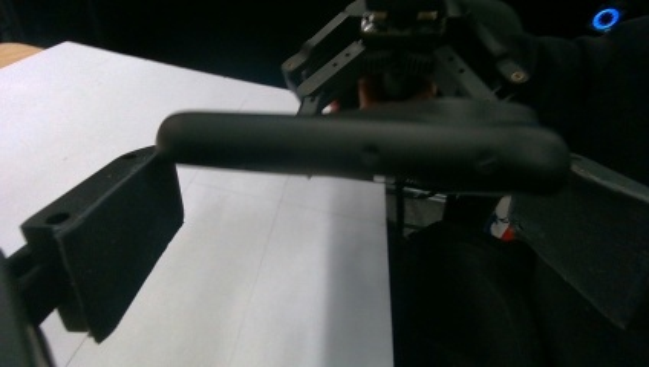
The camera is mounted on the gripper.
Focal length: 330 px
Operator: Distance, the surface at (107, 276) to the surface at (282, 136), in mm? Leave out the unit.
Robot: 45
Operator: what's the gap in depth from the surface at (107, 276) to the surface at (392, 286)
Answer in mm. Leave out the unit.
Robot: 231
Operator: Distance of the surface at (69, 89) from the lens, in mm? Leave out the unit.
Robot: 413
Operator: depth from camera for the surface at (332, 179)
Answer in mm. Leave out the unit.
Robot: 376
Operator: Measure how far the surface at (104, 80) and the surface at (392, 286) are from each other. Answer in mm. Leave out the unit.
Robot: 450
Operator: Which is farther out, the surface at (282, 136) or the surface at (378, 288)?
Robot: surface at (378, 288)
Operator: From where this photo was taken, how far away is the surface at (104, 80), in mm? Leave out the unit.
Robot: 444
